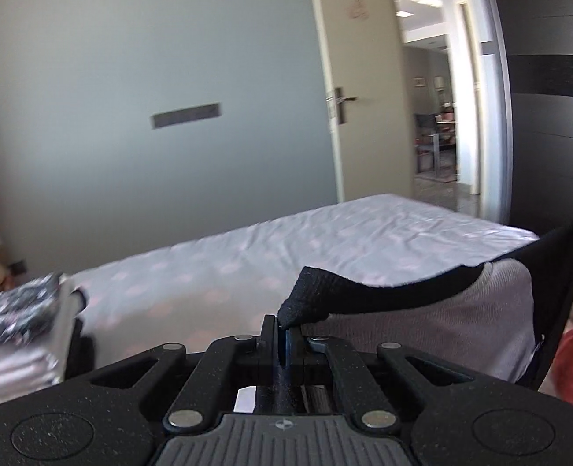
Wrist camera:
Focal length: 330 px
In this picture, how far from the camera is the point at x=38, y=215?
A. 0.7 m
B. 3.4 m
C. 7.3 m
D. 1.6 m
Answer: D. 1.6 m
quick check: the point at x=44, y=197 or the point at x=386, y=362 closer to cam?
A. the point at x=44, y=197
B. the point at x=386, y=362
Answer: B. the point at x=386, y=362
what depth is the point at x=188, y=33 at
A. 0.7 m
B. 2.8 m
C. 1.7 m
D. 1.1 m
Answer: C. 1.7 m
Determine whether the point at x=545, y=103 is positioned farther from the camera than the point at x=482, y=59.
A. Yes
B. No
Answer: B. No
